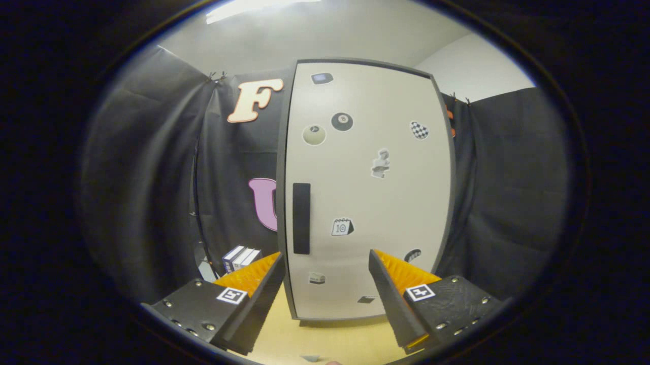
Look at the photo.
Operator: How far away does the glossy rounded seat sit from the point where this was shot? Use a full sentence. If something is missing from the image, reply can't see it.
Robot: can't see it
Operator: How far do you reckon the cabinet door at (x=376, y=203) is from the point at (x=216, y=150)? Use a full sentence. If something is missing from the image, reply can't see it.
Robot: From the cabinet door at (x=376, y=203) to the point at (x=216, y=150) it is 84.5 cm.
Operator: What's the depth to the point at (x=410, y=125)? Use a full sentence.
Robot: Along the camera's viewing axis, the point at (x=410, y=125) is 28.9 cm out.
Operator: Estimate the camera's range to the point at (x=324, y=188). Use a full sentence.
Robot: The estimated depth of the point at (x=324, y=188) from the camera is 29.1 cm.
